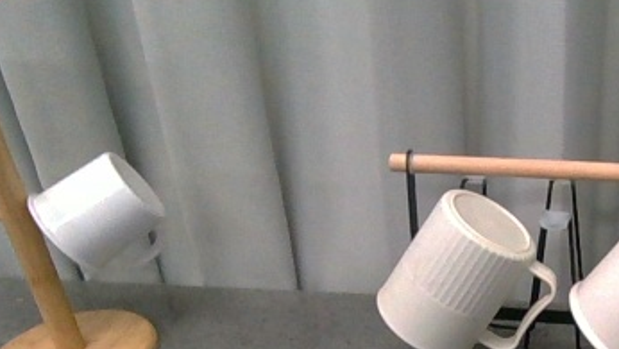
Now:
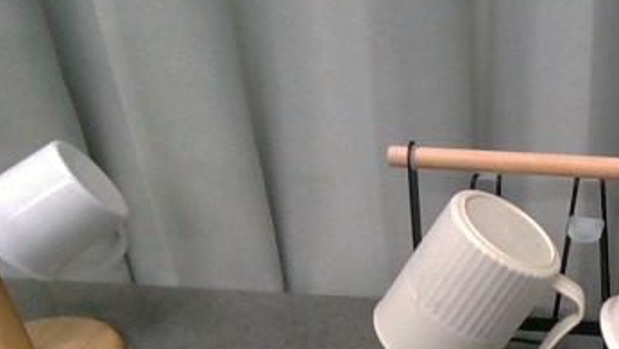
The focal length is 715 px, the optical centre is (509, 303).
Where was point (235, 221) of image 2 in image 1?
[255, 225]
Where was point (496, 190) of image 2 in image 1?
[482, 191]
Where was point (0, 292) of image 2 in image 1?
[56, 283]
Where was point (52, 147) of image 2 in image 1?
[105, 157]
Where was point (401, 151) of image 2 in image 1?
[400, 158]
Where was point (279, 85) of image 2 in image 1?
[296, 105]
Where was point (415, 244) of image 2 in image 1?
[413, 237]
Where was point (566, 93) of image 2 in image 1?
[544, 111]
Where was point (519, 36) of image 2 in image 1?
[503, 62]
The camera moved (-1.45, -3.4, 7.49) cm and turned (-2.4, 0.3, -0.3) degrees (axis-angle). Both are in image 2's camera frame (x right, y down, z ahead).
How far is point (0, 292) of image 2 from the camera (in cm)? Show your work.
Same point in image 1: (56, 283)
Lens distortion: too large to triangulate
Estimated depth ~ 49.1 cm
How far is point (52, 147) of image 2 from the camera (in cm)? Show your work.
Same point in image 1: (105, 157)
Lens distortion: small
Without the rotation = (105, 157) rotated by (2.4, -0.3, 0.3) degrees = (97, 123)
Parallax in x = 97 - 52 = 45 px
Pixels from centre = 97 - 509 = -412 px
Depth = (focal length * move right - pixels from centre * move ahead) / parallax = (715 * (-1.45) - (-412) * 7.49) / 45 = (-1036.75 - (-3085.88)) / 45 = 2049.13 / 45 = 45.5 cm
